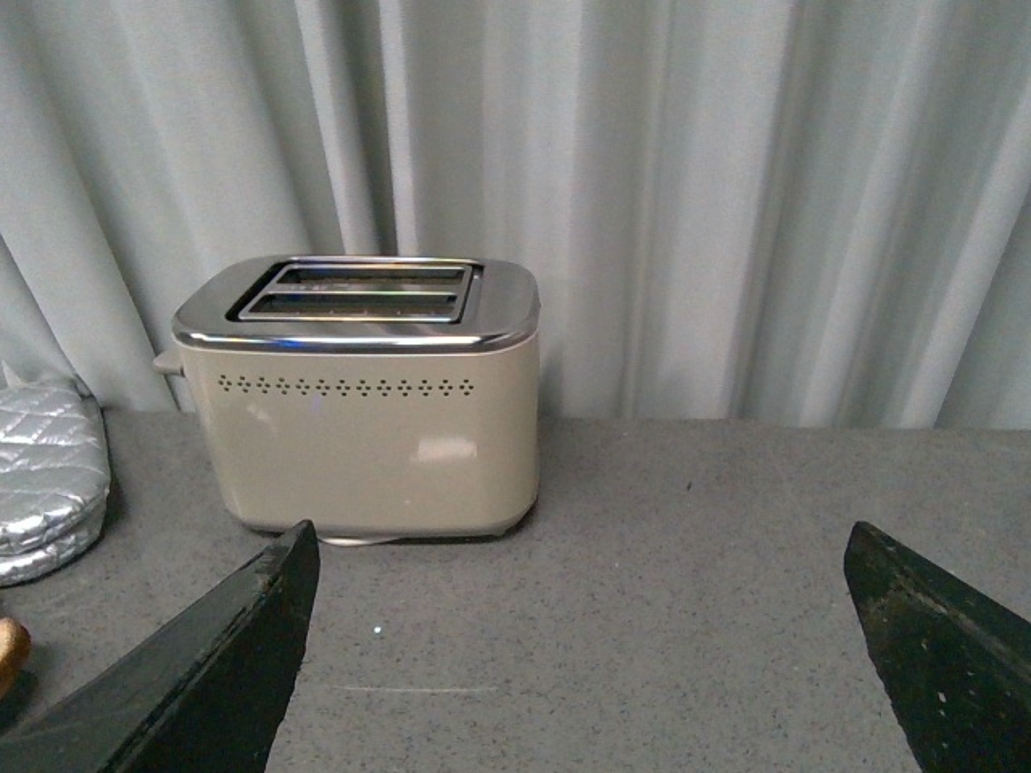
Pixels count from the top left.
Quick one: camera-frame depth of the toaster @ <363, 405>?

42.4cm.

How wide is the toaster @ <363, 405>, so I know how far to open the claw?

23.5cm.

